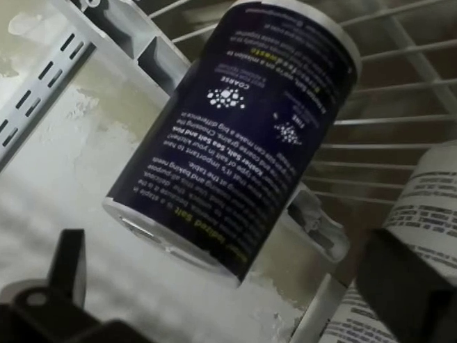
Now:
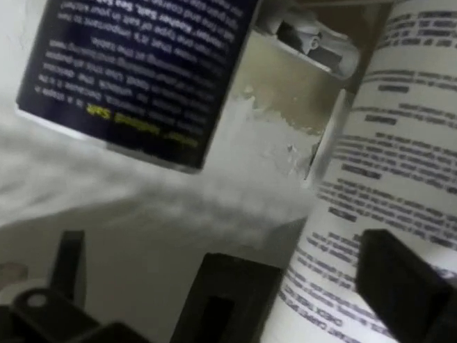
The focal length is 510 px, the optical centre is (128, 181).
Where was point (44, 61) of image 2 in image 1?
[145, 170]
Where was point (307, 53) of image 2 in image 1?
[308, 232]
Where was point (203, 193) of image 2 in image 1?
[193, 337]
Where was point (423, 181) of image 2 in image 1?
hidden
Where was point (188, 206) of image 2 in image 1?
out of view
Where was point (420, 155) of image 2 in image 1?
hidden
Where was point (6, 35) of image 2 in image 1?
[64, 154]
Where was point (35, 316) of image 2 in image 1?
on the gripper
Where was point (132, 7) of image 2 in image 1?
[224, 148]
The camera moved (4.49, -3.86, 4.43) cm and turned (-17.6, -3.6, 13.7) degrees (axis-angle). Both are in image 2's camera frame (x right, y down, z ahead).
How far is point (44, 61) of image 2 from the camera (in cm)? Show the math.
Match in image 1: (145, 170)
Lens distortion: small
Corrected for the turn = (145, 170) rotated by (17.6, 3.6, -13.7) degrees = (156, 0)
Parallax in x = 156 − 44 = 112 px
Pixels from centre = 156 − 128 = 28 px
Depth = (focal length × move right − pixels from centre × move ahead) ÷ parallax = (510 × 4.49 − 28 × 4.43) ÷ 112 = (2289.9 − 124.04) ÷ 112 = 2165.86 ÷ 112 = 19.3 cm
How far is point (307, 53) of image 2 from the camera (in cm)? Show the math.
Match in image 1: (308, 232)
Lens distortion: small
Corrected for the turn = (308, 232) rotated by (17.6, 3.6, -13.7) degrees = (339, 23)
Parallax in x = 339 − 307 = 32 px
Pixels from centre = 339 − 128 = 211 px
Depth = (focal length × move right − pixels from centre × move ahead) ÷ parallax = (510 × 4.49 − 211 × 4.43) ÷ 32 = (2289.9 − 934.73) ÷ 32 = 1355.17 ÷ 32 = 42.3 cm
